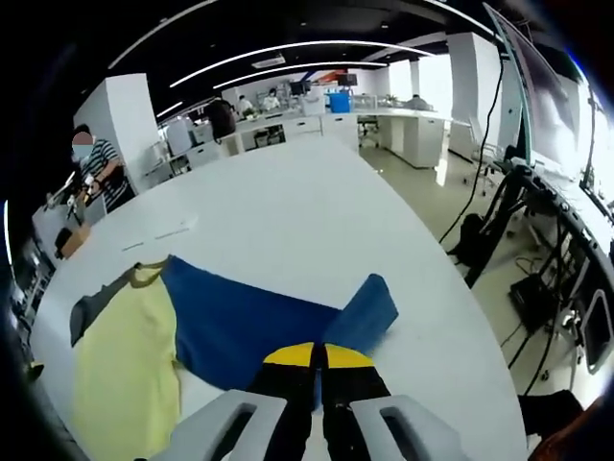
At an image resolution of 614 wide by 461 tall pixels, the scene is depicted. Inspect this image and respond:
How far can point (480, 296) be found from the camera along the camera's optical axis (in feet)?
3.253

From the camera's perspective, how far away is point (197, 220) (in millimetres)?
422

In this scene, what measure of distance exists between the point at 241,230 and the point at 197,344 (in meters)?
0.226

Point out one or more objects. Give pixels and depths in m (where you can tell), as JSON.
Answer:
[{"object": "blue sleeve", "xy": [259, 322], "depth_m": 0.207}, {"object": "dark sleeve", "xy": [97, 303]}]

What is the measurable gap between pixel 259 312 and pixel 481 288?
1.455 metres

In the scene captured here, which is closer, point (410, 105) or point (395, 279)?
point (395, 279)

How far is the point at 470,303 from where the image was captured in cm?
18.6

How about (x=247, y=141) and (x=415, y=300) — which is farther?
(x=247, y=141)

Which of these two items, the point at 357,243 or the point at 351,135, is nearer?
the point at 357,243

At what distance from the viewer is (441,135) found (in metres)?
2.017

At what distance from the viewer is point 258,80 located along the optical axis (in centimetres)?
413.4

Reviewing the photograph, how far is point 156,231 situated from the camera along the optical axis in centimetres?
42.4

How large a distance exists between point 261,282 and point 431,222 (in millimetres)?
1692

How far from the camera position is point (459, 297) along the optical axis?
197mm

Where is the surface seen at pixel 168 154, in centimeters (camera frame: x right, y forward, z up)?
(-179.4, 179.8, 116.2)

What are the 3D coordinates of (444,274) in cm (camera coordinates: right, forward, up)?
(16.9, 22.6, -3.3)

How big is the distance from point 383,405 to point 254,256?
0.902ft

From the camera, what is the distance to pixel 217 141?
179.3 cm
